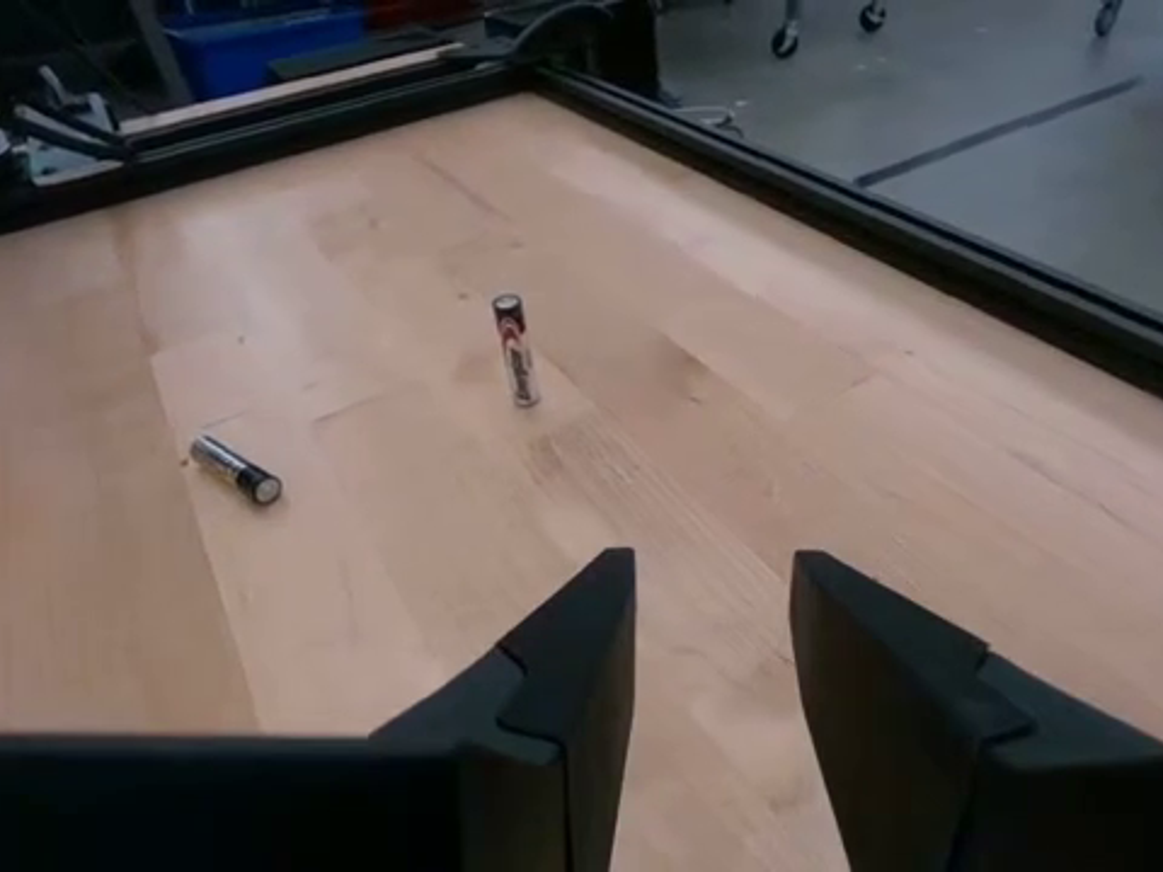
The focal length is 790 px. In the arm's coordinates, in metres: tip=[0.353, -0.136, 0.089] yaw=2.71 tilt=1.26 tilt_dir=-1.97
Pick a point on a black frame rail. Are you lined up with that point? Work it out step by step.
Black frame rail: pixel (953, 241)
Where the gripper would land if lowered straight down: (743, 869)
Offset right in the picture ≈ 0.114 m
Offset up in the picture ≈ 0.242 m
Picture right, in the arm's axes = (cos(yaw), sin(yaw)) = (cos(2.71), sin(2.71)) = (-0.908, 0.418)
Picture up, in the arm's axes = (-sin(yaw), cos(yaw)) = (-0.418, -0.908)
Move = offset right × picture right + offset up × picture up = 0.114 × (-0.908, 0.418) + 0.242 × (-0.418, -0.908) = (-0.205, -0.172) m
Goal = tip + move = (0.353, -0.136) + (-0.205, -0.172) = (0.148, -0.308) m
Distance to move = √((-0.205)² + (-0.172)²) = 0.268 m
Lined up (within 0.02 m)? 0.268 ≥ 0.02, so no
